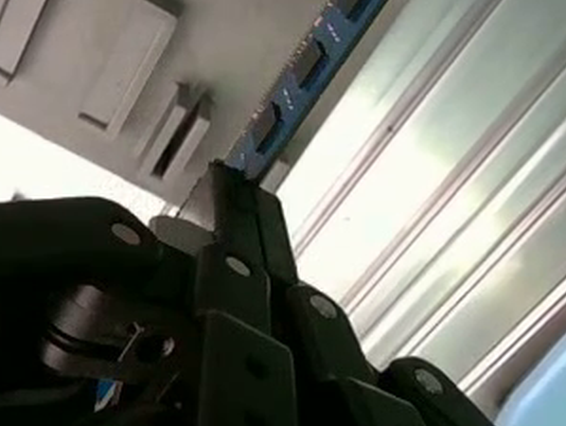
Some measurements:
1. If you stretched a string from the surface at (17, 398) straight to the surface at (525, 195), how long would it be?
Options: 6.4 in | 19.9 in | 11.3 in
11.3 in
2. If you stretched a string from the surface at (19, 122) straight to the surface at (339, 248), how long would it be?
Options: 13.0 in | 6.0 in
6.0 in
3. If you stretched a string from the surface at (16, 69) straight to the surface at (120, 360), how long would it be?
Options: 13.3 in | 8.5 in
8.5 in
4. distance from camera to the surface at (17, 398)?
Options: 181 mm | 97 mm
97 mm
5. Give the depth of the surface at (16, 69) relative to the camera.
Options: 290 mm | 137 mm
290 mm
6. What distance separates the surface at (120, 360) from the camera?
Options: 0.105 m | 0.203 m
0.105 m
